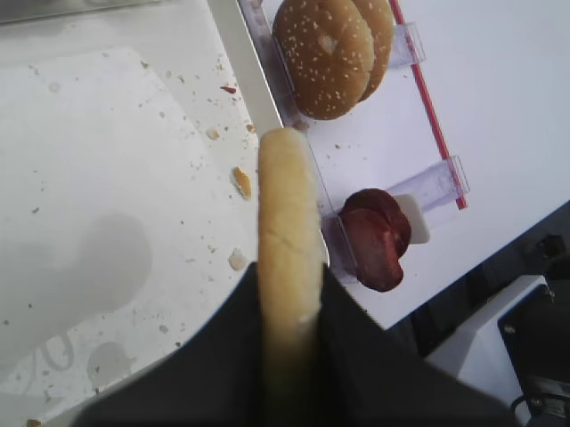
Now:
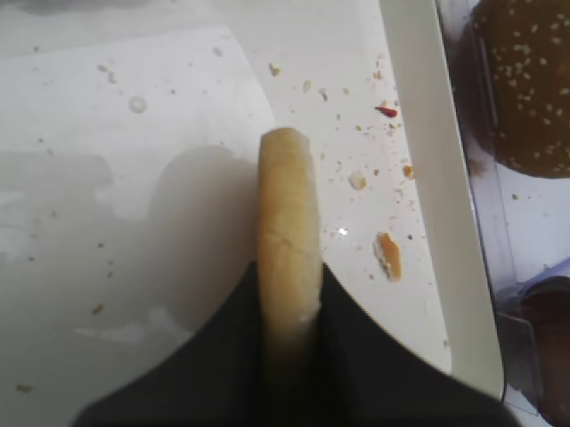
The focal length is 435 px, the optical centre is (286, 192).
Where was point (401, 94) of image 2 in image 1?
[238, 79]
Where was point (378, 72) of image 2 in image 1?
[219, 65]
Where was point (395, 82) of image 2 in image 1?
[233, 71]
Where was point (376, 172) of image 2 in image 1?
[226, 128]
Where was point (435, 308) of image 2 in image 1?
hidden
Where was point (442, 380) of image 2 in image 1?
on the gripper
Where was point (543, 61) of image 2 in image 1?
[301, 44]
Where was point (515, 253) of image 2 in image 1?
[343, 184]
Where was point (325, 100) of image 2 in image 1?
[183, 82]
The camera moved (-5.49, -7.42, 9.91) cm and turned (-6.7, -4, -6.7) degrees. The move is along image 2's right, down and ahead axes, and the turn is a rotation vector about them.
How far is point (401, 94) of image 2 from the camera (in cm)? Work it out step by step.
In image 1: (238, 79)
Lens distortion: small
Corrected for the turn = (238, 79) rotated by (6.7, 4, 6.7) degrees = (284, 20)
Shift in x = 284 - 401 = -117 px
Pixels from centre = 284 - 286 = -2 px
Depth = (focal length × move right - pixels from centre × move ahead) / shift = (435 × (-5.49) - (-2) × 9.91) / (-117) = (-2388.15 - (-19.82)) / (-117) = -2368.33 / (-117) = 20.2 cm
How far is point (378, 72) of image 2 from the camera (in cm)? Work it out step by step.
In image 1: (219, 65)
Lens distortion: small
Corrected for the turn = (219, 65) rotated by (6.7, 4, 6.7) degrees = (266, 3)
Shift in x = 266 - 378 = -112 px
Pixels from centre = 266 - 286 = -20 px
Depth = (focal length × move right - pixels from centre × move ahead) / shift = (435 × (-5.49) - (-20) × 9.91) / (-112) = (-2388.15 - (-198.2)) / (-112) = -2189.95 / (-112) = 19.6 cm
